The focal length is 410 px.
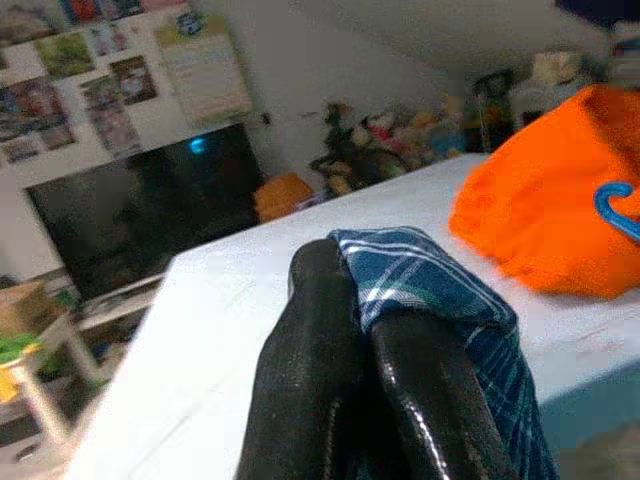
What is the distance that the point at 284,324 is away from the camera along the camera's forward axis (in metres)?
0.07

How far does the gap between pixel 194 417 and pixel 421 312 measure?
0.34 metres

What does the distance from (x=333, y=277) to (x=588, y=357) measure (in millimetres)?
293

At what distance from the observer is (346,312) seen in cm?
6.5

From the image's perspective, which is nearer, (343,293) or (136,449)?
(343,293)

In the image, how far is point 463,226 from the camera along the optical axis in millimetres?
515

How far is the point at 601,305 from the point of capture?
13.01 inches

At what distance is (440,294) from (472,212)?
1.526ft

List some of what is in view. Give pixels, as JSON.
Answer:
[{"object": "calendar", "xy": [211, 68]}, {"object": "dark television", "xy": [135, 215]}]

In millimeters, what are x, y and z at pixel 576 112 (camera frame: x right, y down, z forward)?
(248, -127, 400)

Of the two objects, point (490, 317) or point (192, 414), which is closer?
point (490, 317)

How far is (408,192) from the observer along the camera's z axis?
879mm

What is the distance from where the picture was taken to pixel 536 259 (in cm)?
37.7

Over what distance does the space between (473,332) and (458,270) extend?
0.01 meters

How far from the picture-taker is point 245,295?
0.60 meters

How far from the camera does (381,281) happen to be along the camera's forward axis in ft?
0.23

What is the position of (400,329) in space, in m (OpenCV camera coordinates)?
(0.012, 0.013, 0.062)

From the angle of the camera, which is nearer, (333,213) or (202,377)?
(202,377)
